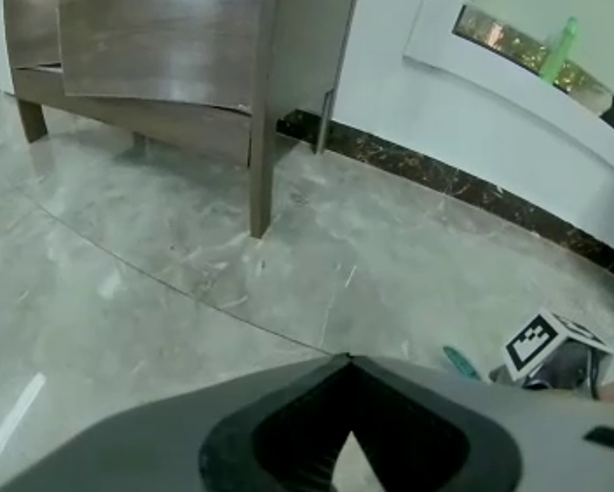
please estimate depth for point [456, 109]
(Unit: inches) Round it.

23

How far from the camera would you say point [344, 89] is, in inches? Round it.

26

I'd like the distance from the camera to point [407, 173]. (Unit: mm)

764

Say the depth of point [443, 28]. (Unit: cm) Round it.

48

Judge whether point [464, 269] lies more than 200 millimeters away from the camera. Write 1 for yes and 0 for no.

1

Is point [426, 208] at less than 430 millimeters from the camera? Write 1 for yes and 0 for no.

0

